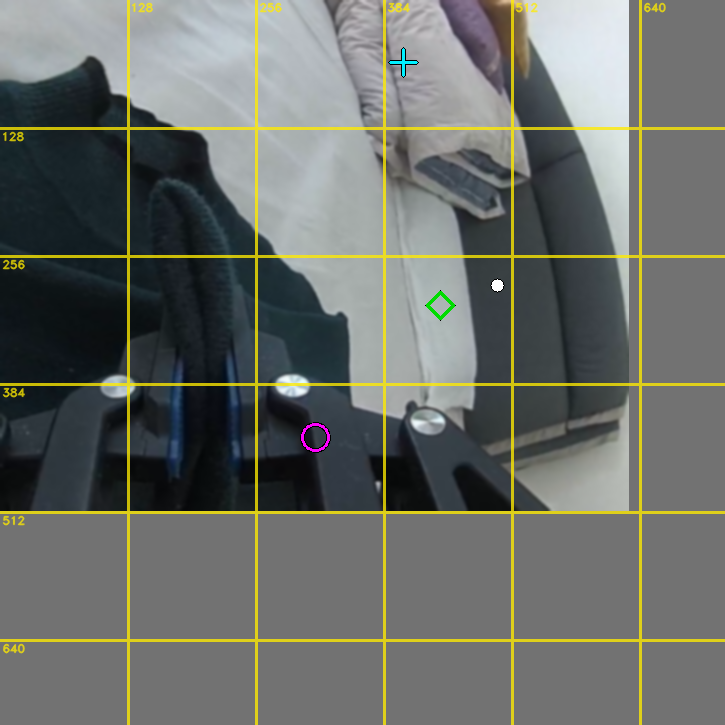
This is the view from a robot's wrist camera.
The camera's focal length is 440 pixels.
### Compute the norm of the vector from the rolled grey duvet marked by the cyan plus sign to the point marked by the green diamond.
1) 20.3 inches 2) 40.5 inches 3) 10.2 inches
1

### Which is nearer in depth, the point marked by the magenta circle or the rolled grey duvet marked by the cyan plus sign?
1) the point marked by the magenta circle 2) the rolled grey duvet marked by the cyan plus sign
1

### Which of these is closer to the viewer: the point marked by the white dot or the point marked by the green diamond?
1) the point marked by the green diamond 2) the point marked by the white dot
1

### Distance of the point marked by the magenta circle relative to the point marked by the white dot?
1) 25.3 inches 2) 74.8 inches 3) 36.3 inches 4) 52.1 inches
4

